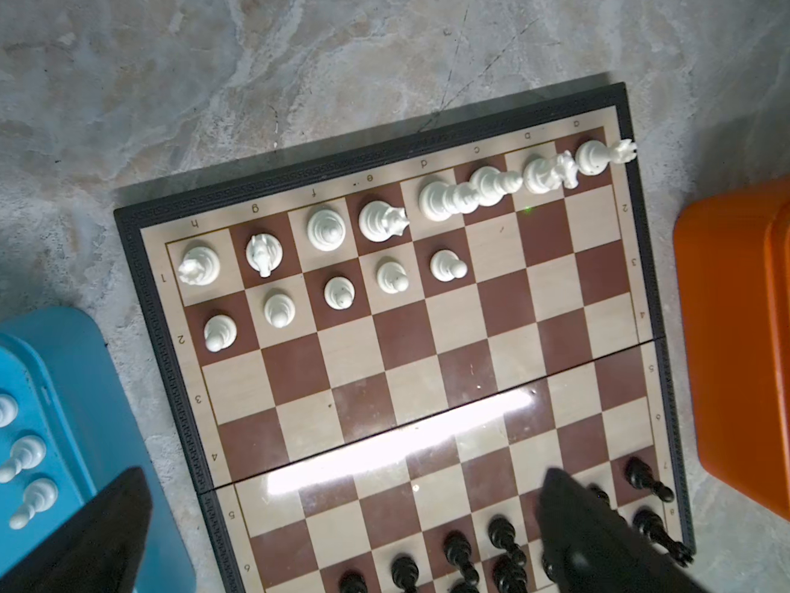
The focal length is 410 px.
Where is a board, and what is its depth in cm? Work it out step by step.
Pixel: (398, 321)
Edges: (182, 439), (660, 322)
Size in the image = sqrt((660 - 182)^2 + (439 - 322)^2) = 492 px
True size: about 28.6 cm
Depth = focal length * true size / size in the image = 410 * 28.6 / 492 = 23.8 cm
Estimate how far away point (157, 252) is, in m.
0.204
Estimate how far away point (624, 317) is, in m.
0.246
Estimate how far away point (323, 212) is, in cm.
20.9
